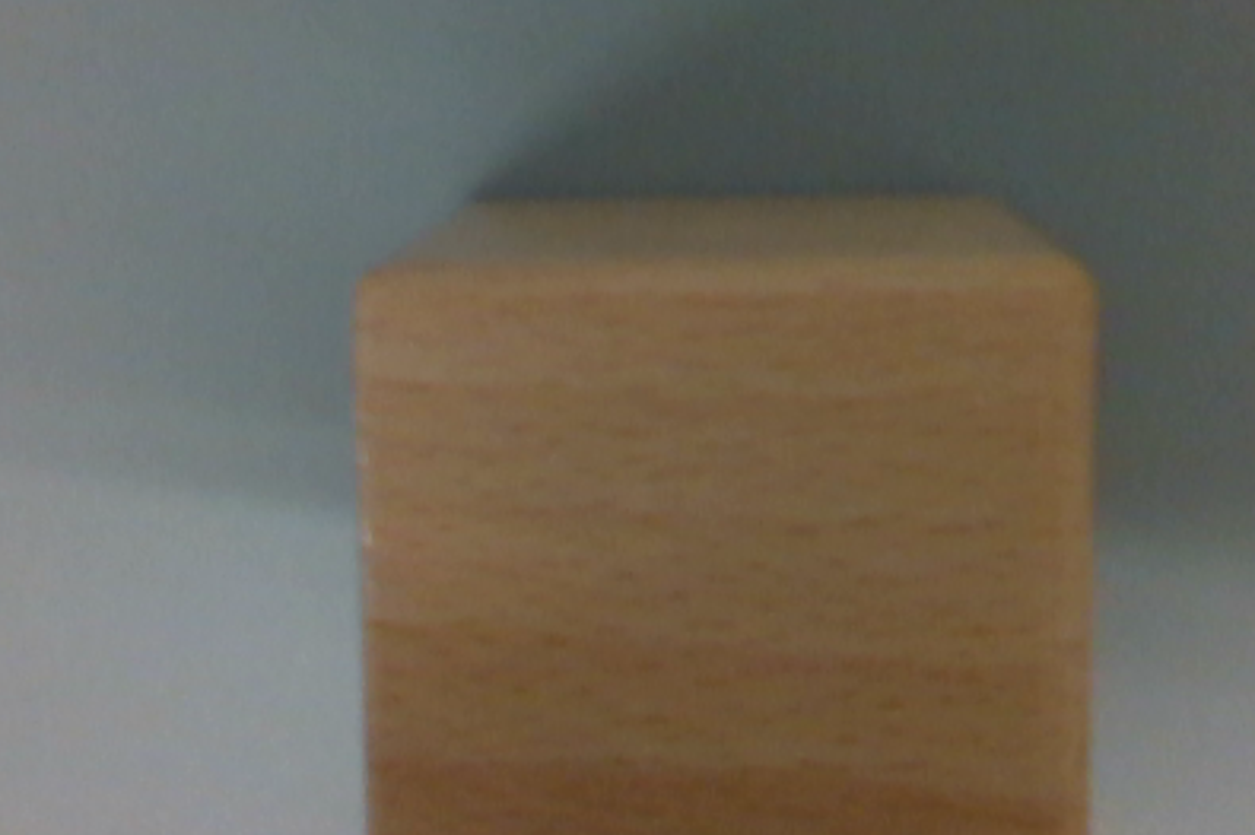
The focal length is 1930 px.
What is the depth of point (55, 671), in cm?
16.1
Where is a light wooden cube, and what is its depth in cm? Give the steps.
Position in the image: (729, 471)
Opposite edges: (366, 579), (1088, 579)
Size in the image = 1088 - 366 = 722 px
Physical size ≈ 4.0 cm
Distance = focal length * physical size / size in the image = 1930 * 4.0 / 722 = 10.7 cm
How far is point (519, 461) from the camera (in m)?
0.108
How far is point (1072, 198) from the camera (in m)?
0.153
